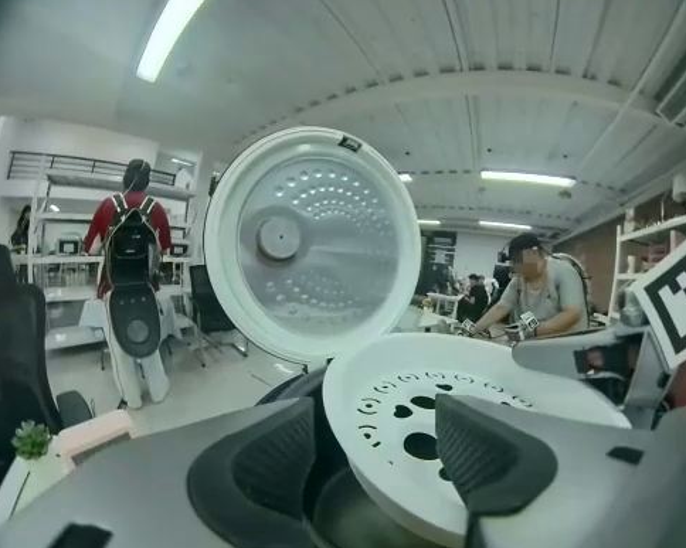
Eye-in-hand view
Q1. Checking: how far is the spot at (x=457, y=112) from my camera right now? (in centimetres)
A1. Somewhere near 183.4 cm.

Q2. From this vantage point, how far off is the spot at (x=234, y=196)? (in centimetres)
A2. I'd estimate 18.2 cm.

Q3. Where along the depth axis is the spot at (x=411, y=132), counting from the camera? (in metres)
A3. The spot at (x=411, y=132) sits about 2.410 m away.

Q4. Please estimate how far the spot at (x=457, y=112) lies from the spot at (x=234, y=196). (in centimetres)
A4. About 269.2 cm.

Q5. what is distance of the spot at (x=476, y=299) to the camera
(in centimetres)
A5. About 371.0 cm from the camera.

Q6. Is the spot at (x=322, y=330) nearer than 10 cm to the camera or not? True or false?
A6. false

